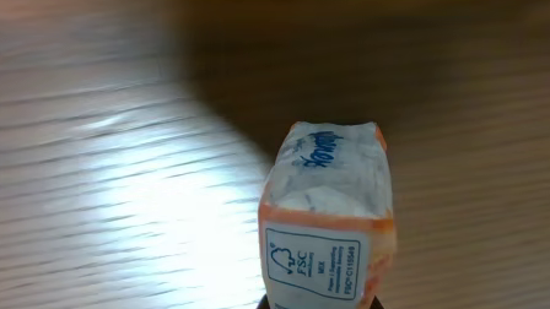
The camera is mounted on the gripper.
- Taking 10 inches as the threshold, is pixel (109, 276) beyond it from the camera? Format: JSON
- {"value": false}
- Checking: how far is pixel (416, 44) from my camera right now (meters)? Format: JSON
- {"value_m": 0.106}
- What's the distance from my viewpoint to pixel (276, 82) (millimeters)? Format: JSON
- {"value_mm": 107}
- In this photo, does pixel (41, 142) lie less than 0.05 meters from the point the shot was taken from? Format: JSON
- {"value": false}
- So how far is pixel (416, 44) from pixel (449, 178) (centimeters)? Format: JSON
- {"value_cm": 4.5}
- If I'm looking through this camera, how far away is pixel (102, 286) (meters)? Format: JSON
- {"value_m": 0.128}
